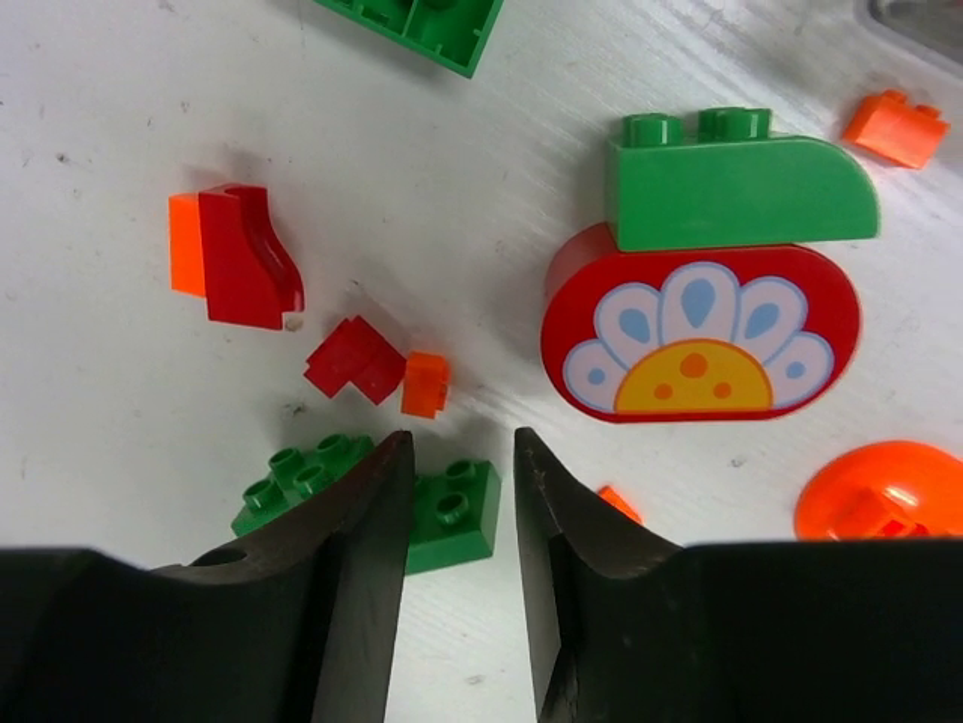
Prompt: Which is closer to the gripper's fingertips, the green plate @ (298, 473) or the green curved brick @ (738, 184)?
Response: The green plate.

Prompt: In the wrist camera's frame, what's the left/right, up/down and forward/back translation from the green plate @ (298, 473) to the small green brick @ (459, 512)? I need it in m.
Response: 0.04 m to the right, 0.01 m down and 0.01 m back.

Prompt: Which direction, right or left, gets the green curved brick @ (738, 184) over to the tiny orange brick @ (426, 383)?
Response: Left.

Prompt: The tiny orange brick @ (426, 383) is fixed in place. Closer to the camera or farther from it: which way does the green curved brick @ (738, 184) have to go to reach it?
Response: Farther.

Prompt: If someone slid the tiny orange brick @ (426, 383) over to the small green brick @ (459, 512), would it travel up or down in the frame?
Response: Down.

